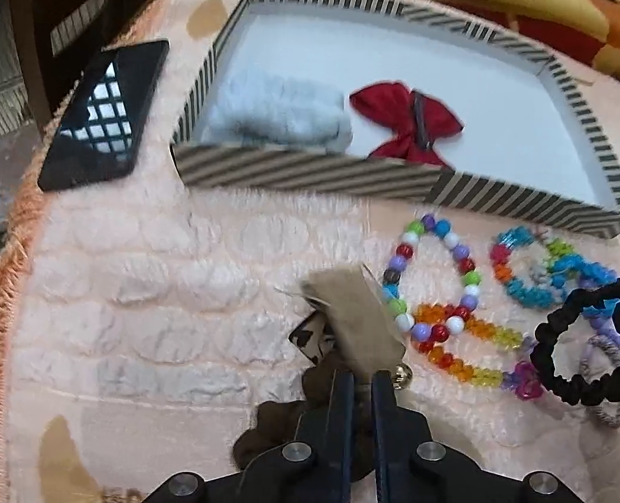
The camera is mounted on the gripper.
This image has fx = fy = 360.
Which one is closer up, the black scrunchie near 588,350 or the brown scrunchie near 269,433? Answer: The brown scrunchie
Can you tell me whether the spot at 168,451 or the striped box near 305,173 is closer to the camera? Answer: The spot at 168,451
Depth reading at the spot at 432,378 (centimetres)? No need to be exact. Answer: Roughly 16cm
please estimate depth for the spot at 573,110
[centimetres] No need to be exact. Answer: Roughly 27cm
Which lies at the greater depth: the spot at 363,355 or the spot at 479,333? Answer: The spot at 479,333
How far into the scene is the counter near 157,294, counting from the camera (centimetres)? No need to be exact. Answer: Roughly 17cm
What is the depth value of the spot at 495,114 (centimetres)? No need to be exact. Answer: Roughly 27cm
